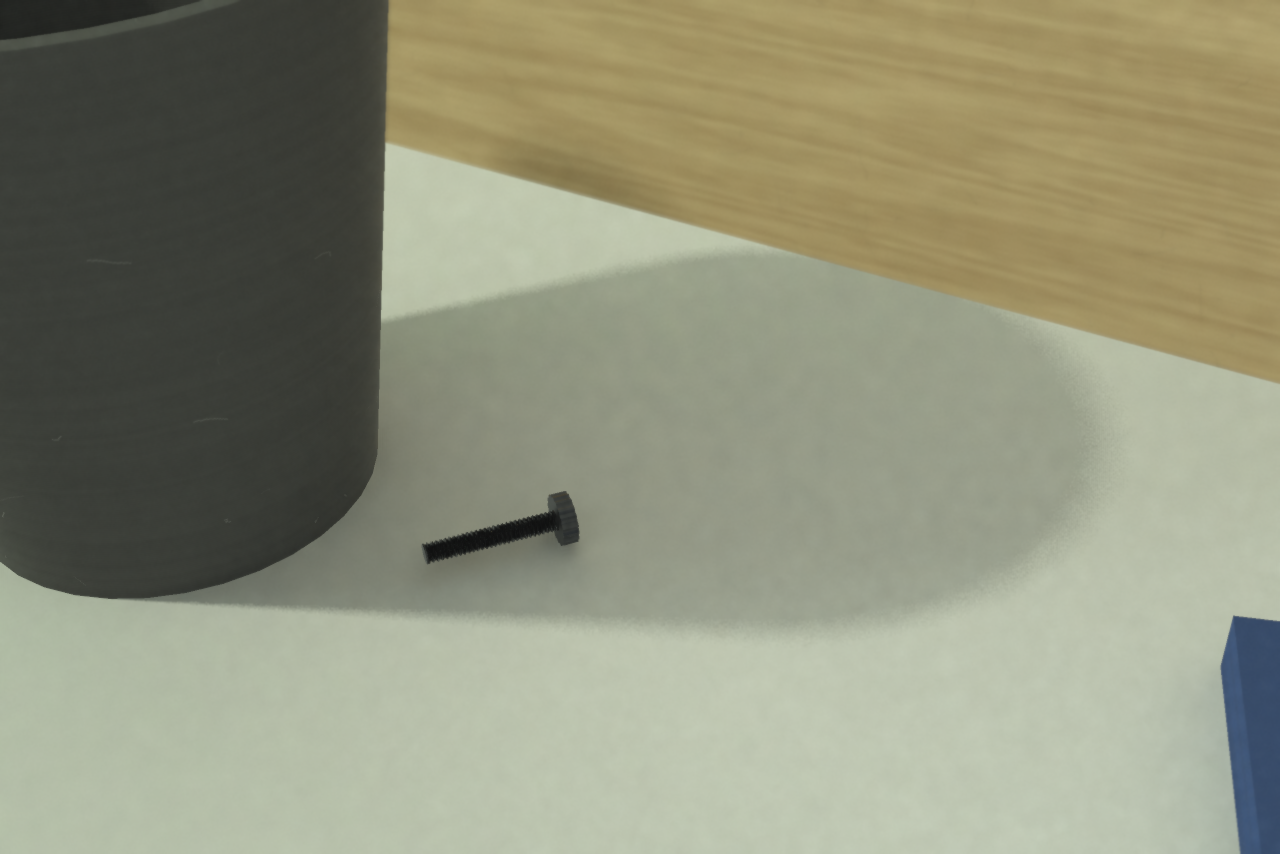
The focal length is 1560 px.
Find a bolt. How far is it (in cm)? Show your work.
Pixel: (511, 531)
Edge pixels: (423, 553), (576, 515)
Size in pixels = √((576 − 423)² + (553 − 515)²) = 158 px
True size ≈ 2.1 cm
Depth = focal length × true size ÷ size in pixels = 1560 × 2.1 ÷ 158 = 20.7 cm
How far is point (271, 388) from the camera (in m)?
0.193
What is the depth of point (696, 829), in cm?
17.3
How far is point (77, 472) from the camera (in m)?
0.190
